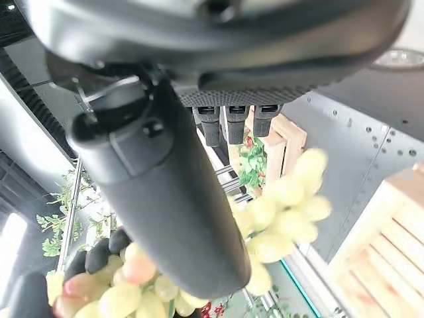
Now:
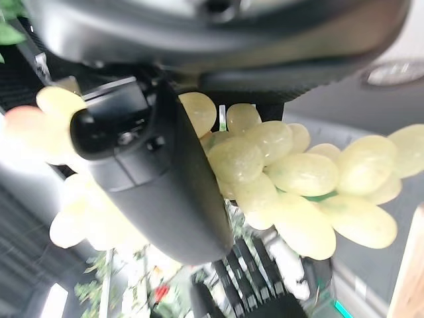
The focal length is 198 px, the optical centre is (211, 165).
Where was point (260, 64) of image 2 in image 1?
on the gripper
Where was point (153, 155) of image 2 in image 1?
on the gripper
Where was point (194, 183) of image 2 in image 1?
on the gripper
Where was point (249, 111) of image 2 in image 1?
moved
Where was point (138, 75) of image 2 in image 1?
on the gripper
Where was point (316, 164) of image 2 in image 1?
moved
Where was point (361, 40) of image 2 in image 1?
on the gripper
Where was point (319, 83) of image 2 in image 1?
on the gripper
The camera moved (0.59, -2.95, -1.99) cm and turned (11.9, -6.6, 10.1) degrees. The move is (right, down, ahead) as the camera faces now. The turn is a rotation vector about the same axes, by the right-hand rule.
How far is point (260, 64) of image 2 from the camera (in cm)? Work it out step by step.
Same point in image 1: it moves with the camera, so can't triangulate
Estimated depth ≈ 4.8 cm
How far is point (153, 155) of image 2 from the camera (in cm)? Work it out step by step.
Same point in image 1: it moves with the camera, so can't triangulate
Estimated depth ≈ 4.5 cm
